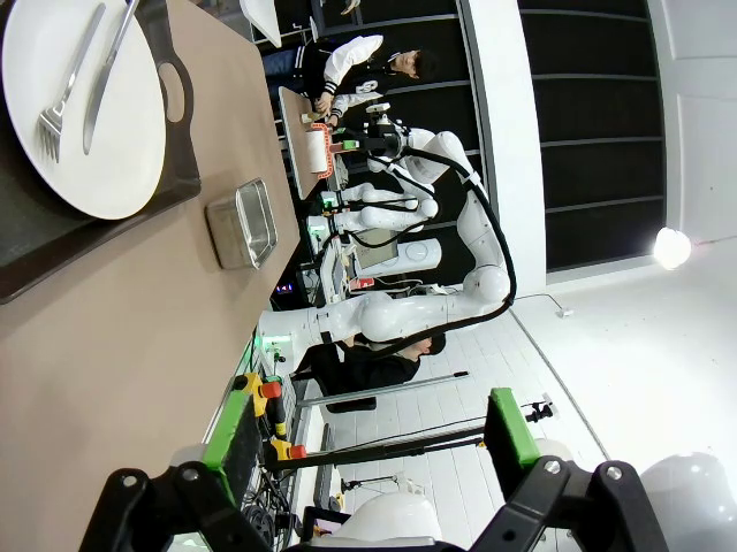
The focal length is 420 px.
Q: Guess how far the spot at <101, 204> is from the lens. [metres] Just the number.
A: 0.301
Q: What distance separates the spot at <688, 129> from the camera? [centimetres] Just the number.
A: 380.5
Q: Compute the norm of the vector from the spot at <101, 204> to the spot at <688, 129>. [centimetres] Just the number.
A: 574.5
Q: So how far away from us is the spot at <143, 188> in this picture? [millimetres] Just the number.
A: 373
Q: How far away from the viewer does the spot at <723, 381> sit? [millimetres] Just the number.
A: 2580
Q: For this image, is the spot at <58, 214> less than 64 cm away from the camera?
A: Yes.
